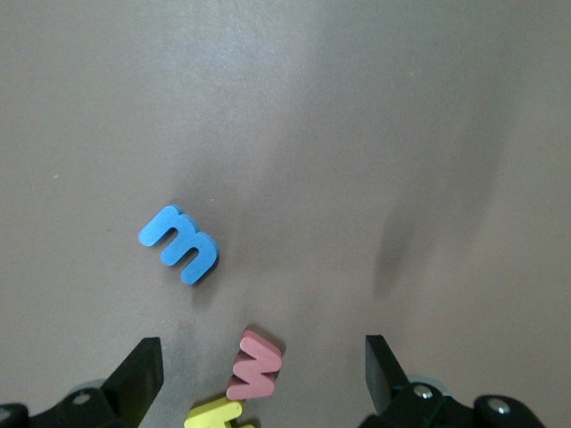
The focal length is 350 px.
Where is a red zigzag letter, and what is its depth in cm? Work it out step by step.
Location: (256, 365)
Edge pixels: (247, 398), (264, 339)
Size in the image = sqrt((264 - 247)^2 + (398 - 339)^2) = 61 px
Physical size: about 3.4 cm
Distance from the camera = focal length * physical size / size in the image = 350 * 3.4 / 61 = 19.5 cm
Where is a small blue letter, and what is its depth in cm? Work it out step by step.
Location: (171, 218)
Edge pixels: (163, 263), (197, 225)
Size in the image = sqrt((197 - 163)^2 + (263 - 225)^2) = 51 px
Physical size: about 2.5 cm
Distance from the camera = focal length * physical size / size in the image = 350 * 2.5 / 51 = 17.2 cm
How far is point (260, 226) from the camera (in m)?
0.18
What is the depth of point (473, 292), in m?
0.19
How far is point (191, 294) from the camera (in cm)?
17.9
